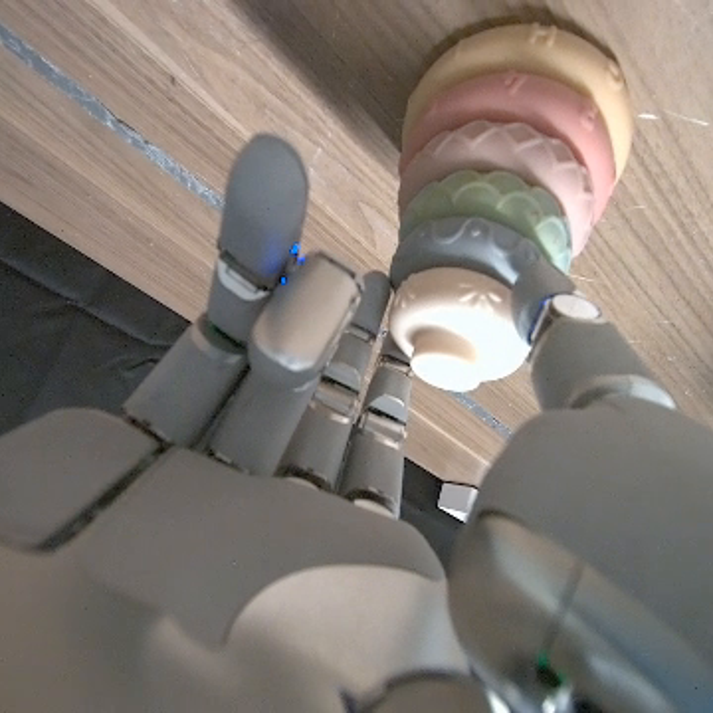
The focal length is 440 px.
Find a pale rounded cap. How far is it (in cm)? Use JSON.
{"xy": [454, 329], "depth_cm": 13.5}
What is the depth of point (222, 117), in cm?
24.4
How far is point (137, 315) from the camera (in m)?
0.511
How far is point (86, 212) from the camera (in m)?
0.395
